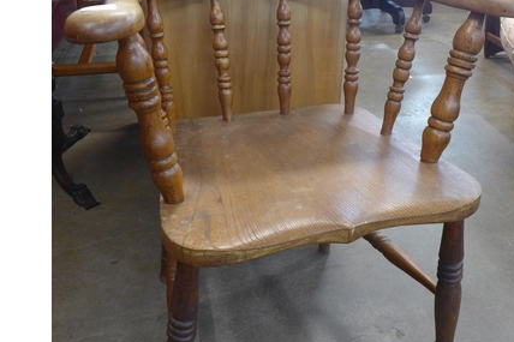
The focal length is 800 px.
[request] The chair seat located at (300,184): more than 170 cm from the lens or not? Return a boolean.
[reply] false
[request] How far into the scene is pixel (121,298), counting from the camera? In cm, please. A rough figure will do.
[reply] ~165 cm
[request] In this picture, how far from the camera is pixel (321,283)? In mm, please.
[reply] ~1707 mm
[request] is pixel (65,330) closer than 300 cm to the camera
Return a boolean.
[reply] true
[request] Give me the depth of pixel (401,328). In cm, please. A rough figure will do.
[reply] ~159 cm
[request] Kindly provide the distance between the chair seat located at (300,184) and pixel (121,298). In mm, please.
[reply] ~607 mm
